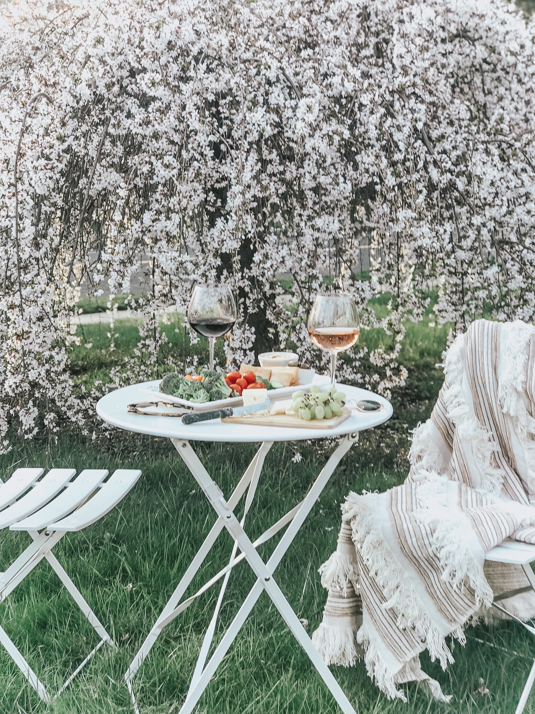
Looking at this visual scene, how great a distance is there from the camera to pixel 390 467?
13.7 feet

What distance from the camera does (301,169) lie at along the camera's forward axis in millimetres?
3139

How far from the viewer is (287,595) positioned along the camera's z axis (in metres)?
2.48

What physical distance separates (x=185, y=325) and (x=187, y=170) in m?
1.04

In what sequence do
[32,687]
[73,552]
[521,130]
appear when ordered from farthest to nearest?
[521,130] > [73,552] > [32,687]

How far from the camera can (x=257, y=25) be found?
10.9 ft

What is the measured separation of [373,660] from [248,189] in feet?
7.11

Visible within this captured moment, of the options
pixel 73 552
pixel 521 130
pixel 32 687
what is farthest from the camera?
pixel 521 130

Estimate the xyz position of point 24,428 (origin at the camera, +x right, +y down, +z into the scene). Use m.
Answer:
(-1.49, 0.44, 3.81)

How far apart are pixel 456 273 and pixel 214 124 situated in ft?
5.00

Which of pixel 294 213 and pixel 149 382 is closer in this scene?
pixel 149 382

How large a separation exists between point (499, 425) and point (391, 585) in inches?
25.2

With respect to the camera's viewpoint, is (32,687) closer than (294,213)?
Yes

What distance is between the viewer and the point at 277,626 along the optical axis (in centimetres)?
225

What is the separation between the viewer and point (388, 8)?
3.47m

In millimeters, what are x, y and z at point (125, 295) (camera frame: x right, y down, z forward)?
(-1291, -556, 5652)

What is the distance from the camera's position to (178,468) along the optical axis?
12.6 ft

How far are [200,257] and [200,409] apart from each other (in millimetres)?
1729

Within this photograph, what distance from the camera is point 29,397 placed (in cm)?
400

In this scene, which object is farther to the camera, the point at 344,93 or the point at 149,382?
the point at 344,93

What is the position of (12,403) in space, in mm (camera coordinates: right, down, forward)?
(-1645, 301, 4008)

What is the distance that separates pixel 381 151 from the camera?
3.05 m

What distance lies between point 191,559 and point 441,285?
6.76 feet
